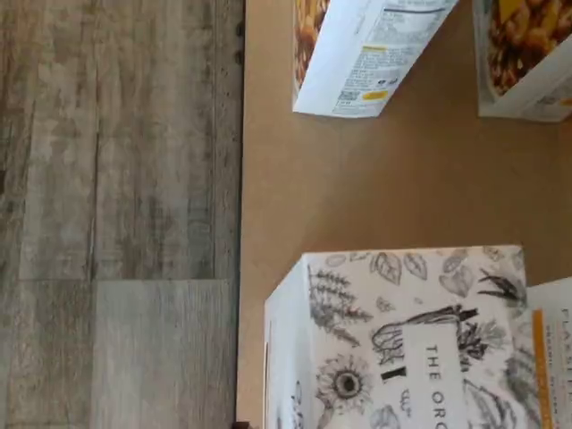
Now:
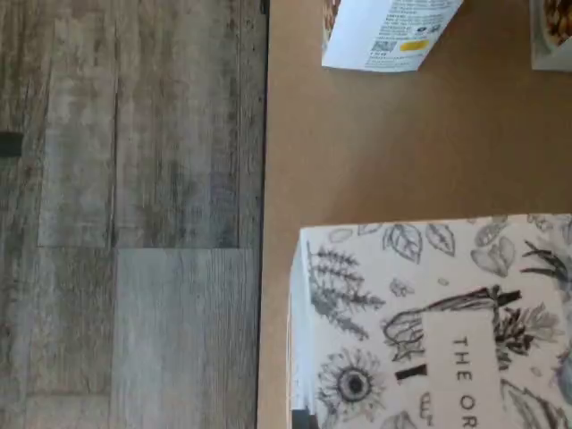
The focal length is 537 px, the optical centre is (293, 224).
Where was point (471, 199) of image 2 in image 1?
[428, 232]
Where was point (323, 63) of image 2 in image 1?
[294, 109]
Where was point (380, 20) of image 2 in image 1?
[345, 74]
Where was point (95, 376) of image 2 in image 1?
[74, 406]
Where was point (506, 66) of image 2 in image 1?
[456, 113]
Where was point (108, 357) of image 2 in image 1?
[87, 387]
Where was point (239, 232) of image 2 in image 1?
[214, 264]
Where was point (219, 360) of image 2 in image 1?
[196, 387]
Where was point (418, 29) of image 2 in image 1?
[379, 82]
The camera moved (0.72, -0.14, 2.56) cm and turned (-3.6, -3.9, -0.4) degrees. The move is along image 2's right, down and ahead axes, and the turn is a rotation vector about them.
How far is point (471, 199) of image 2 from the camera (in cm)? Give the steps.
In image 1: (428, 232)
Lens distortion: small
With the camera's turn undone = (428, 232) rotated by (3.6, 3.9, 0.4) degrees = (468, 199)
Disparity in x = 468 − 471 = -3 px, too small to triangulate
Depth by eye ≈ 31.5 cm
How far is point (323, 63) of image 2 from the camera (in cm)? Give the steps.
In image 1: (294, 109)
Lens distortion: small
With the camera's turn undone = (294, 109) rotated by (3.6, 3.9, 0.4) degrees = (332, 73)
Disparity in y = 73 − 63 = 10 px
Pixels from centre = 73 − 224 = -151 px
Depth = (focal length × move down − pixels from centre × move ahead) / disparity = (537 × (-0.14) − (-151) × 2.56) / 10 = (-75.18 − (-386.56)) / 10 = 311.38 / 10 = 31.1 cm
